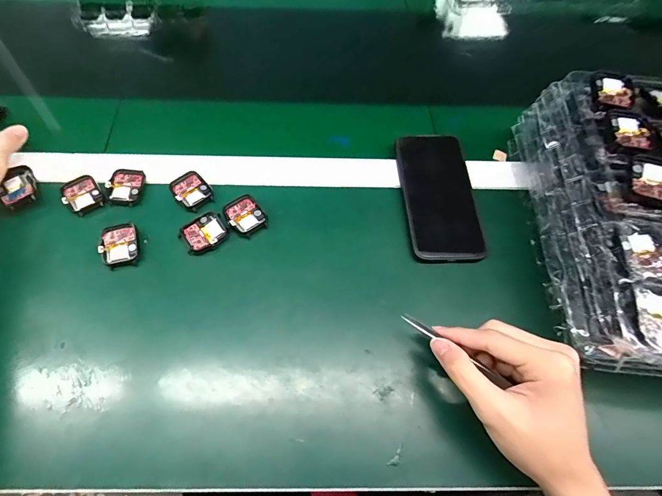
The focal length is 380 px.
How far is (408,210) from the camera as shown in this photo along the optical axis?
431 millimetres

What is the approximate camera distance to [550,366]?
11.40 inches

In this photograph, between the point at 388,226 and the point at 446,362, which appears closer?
the point at 446,362

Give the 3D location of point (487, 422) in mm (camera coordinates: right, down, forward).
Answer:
(115, 131, 296)

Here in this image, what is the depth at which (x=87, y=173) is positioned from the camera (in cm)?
40.4

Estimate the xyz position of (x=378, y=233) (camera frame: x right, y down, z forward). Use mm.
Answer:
(50, -16, 419)

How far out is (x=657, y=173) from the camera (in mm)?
340

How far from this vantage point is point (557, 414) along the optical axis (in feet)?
0.942

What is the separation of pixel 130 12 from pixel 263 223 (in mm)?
627

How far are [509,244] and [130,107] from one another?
481mm

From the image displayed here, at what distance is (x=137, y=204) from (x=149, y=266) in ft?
0.244

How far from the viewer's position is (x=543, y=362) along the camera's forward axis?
0.292 metres

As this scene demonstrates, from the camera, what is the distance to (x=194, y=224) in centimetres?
39.2

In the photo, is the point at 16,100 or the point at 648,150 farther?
the point at 16,100

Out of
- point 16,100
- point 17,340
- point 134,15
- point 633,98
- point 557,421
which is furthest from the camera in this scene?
point 134,15

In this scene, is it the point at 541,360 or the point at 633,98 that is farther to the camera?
the point at 633,98

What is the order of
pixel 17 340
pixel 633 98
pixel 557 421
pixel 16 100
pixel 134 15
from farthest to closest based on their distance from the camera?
pixel 134 15, pixel 16 100, pixel 633 98, pixel 17 340, pixel 557 421

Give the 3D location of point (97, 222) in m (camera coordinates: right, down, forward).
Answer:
(-0.248, -0.027, 0.382)

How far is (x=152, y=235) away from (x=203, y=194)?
71mm

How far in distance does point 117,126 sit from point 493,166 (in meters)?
0.480

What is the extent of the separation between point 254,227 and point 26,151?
303mm

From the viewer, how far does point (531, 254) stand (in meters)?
0.429

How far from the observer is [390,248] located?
1.348 feet
